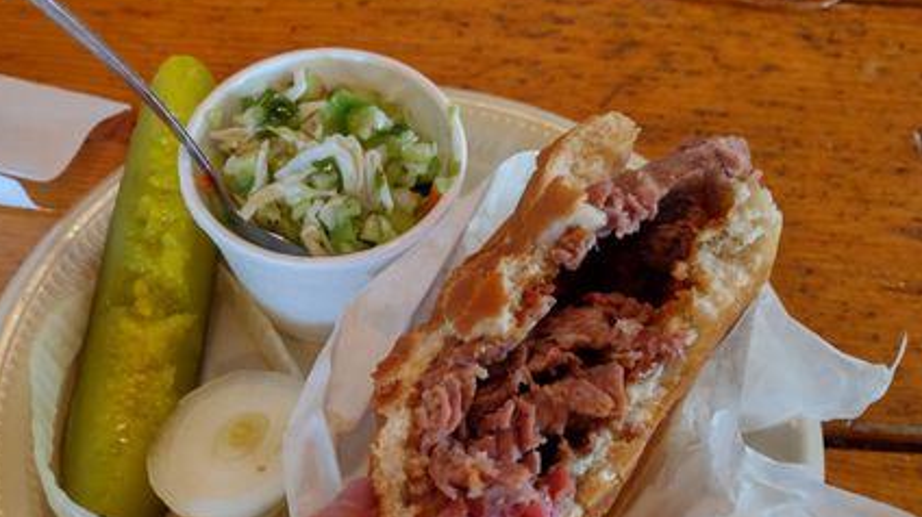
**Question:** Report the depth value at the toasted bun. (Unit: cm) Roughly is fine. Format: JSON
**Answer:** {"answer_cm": 28}

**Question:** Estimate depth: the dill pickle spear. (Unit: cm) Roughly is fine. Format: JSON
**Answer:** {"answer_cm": 33}

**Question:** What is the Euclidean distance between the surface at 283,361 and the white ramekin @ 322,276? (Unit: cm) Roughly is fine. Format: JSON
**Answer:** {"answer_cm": 3}

